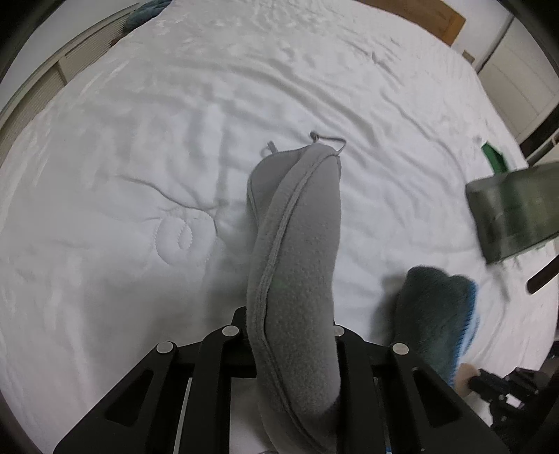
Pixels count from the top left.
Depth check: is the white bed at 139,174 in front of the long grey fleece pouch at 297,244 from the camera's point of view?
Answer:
No
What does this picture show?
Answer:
A long, soft grey item lies on a rumpled white sheet, with black gripper parts along the bottom and right edges.
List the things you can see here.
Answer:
A white sheet, a long grey fabric item, a smaller dark grey-blue item, a grey boxy object at the right, and black gripper parts.
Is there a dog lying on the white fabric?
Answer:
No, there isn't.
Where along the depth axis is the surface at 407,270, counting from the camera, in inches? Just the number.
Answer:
6
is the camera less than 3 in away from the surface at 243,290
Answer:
No
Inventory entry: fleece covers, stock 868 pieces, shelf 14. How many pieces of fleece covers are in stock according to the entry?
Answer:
868 pieces
